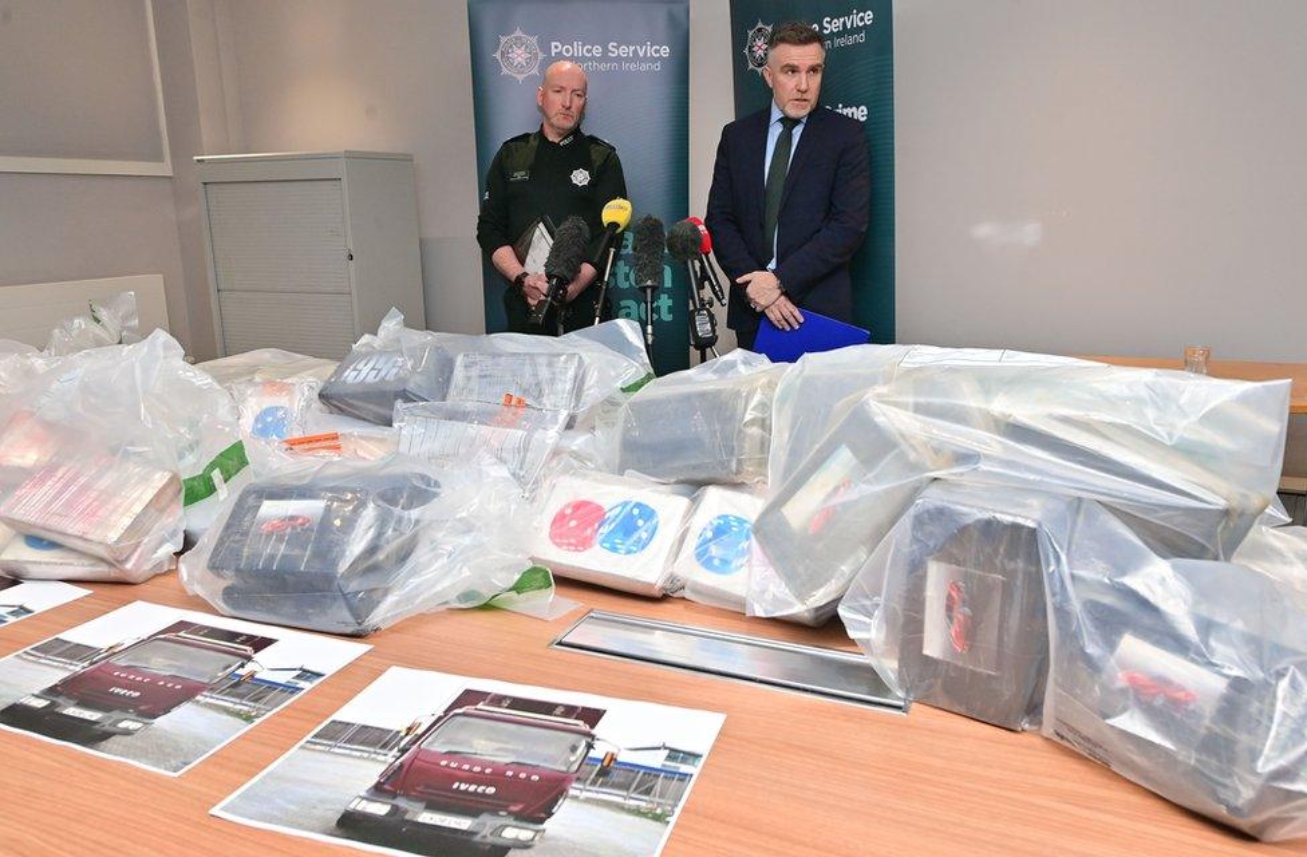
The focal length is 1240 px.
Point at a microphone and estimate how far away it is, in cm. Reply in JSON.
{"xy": [648, 265], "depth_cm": 283.7}
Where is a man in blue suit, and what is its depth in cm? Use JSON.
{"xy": [789, 196], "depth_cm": 360.8}
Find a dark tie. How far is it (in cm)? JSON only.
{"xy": [777, 181], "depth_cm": 363.3}
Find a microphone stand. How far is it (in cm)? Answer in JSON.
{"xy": [701, 316], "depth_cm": 284.0}
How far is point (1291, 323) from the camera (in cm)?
366.6
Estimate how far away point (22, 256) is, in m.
4.665
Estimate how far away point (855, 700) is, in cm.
160.6
